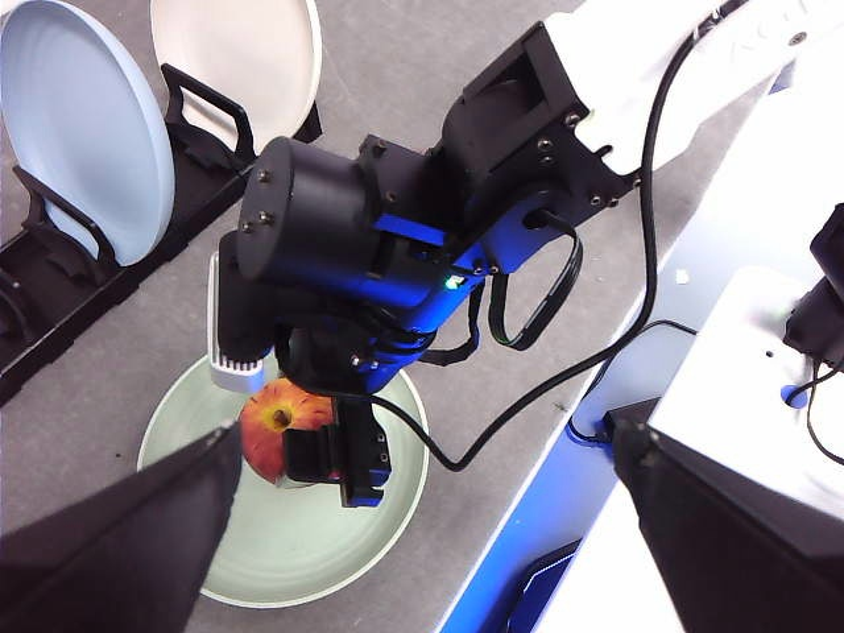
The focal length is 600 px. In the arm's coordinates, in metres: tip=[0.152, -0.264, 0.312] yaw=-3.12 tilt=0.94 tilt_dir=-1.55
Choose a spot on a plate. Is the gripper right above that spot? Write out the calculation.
Plate: at (294, 546)
Where the gripper would land: (437, 621)
Gap right in the image: about -0.096 m
Gap up in the image: about 0.045 m
Image right, in the arm's axes = (cos(yaw), sin(yaw)) = (cos(-3.12), sin(-3.12)) = (-1.000, -0.022)
Image up, in the arm's axes = (-sin(yaw), cos(yaw)) = (0.022, -1.000)
Move = gap right * image right + gap up * image up = -0.096 * (-1.000, -0.022) + 0.045 * (0.022, -1.000) = (0.097, -0.043) m
Goal = tip + move = (0.152, -0.264) + (0.097, -0.043) = (0.249, -0.307) m
Distance to move = sqrt(0.097^2 + (-0.043)^2) = 0.106 m
Lined up (within 0.02 m)? 0.106 >= 0.02, so no
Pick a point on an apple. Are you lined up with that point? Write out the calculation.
Apple: at (280, 408)
Where the gripper would land: (437, 621)
Gap right in the image: about -0.099 m
Gap up in the image: about 0.114 m
Image right, in the arm's axes = (cos(yaw), sin(yaw)) = (cos(-3.12), sin(-3.12)) = (-1.000, -0.022)
Image up, in the arm's axes = (-sin(yaw), cos(yaw)) = (0.022, -1.000)
Move = gap right * image right + gap up * image up = -0.099 * (-1.000, -0.022) + 0.114 * (0.022, -1.000) = (0.102, -0.112) m
Goal = tip + move = (0.152, -0.264) + (0.102, -0.112) = (0.254, -0.376) m
Distance to move = sqrt(0.102^2 + (-0.112)^2) = 0.151 m
Lined up (within 0.02 m)? 0.151 >= 0.02, so no
